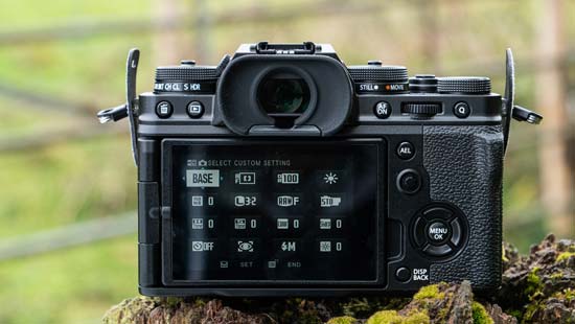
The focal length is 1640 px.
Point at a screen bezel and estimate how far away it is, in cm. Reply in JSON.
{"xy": [270, 282], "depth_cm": 60.6}
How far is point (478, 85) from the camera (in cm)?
60.3
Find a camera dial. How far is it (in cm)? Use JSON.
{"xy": [188, 77], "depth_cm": 60.2}
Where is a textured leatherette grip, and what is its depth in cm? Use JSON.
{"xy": [472, 192], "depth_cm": 61.0}
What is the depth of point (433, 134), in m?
0.608
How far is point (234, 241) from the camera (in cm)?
60.6
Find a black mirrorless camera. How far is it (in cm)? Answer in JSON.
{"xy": [315, 174], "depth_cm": 60.5}
